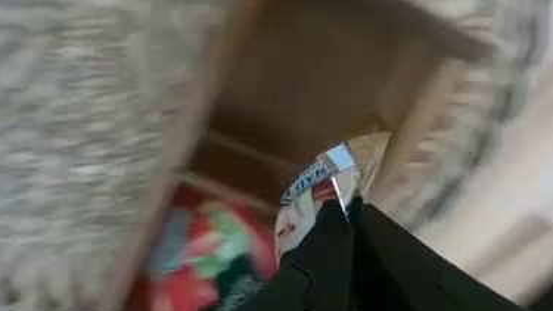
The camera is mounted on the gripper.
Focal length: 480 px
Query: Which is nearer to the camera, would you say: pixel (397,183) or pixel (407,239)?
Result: pixel (407,239)
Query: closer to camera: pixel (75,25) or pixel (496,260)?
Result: pixel (75,25)
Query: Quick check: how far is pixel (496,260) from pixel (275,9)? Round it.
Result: 0.18 metres
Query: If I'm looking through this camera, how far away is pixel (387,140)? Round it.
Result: 0.21 metres
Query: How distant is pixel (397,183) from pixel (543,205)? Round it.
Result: 0.08 metres
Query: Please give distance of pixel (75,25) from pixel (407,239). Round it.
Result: 0.15 metres
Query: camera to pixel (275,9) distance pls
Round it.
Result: 0.19 metres
